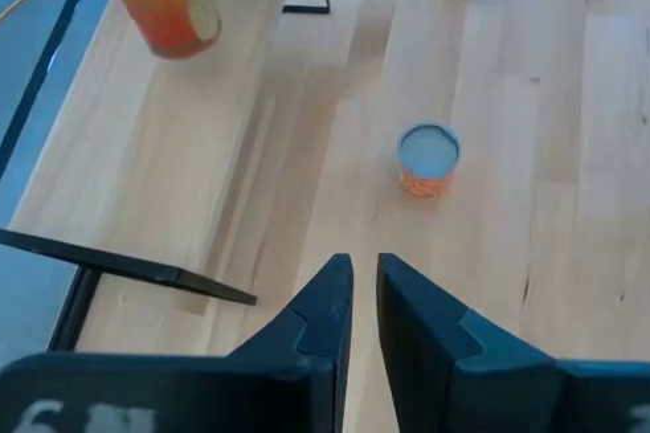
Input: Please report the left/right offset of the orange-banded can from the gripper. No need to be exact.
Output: Right 10cm.
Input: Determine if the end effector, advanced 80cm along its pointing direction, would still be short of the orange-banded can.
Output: Nope.
